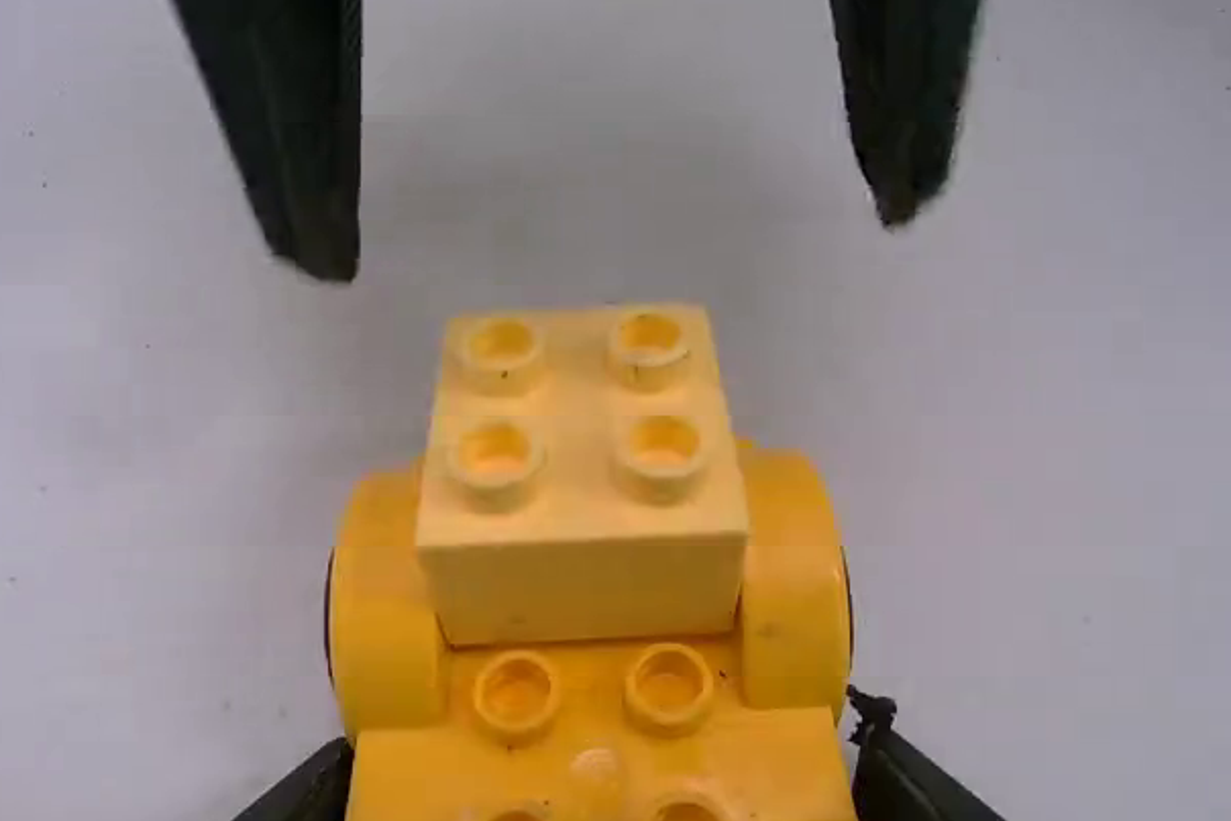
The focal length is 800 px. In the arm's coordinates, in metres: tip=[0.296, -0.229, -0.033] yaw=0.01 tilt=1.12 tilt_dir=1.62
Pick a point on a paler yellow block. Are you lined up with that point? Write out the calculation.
Paler yellow block: at (581, 583)
Going straight down, the gripper lands at: (610, 777)
Gap right in the picture ~ -0.001 m
Gap up in the picture ~ 0.009 m
Picture right, in the arm's axes = (cos(yaw), sin(yaw)) = (cos(0.01), sin(0.01)) = (1.000, 0.010)
Picture up, in the arm's axes = (-sin(yaw), cos(yaw)) = (-0.010, 1.000)
Move = gap right * picture right + gap up * picture up = -0.001 * (1.000, 0.010) + 0.009 * (-0.010, 1.000) = (-0.001, 0.009) m
Goal = tip + move = (0.296, -0.229) + (-0.001, 0.009) = (0.295, -0.220) m
Length of the move = sqrt((-0.001)**2 + 0.009**2) = 0.009 m
Lined up (within 0.02 m)? 0.009 < 0.02, so yes
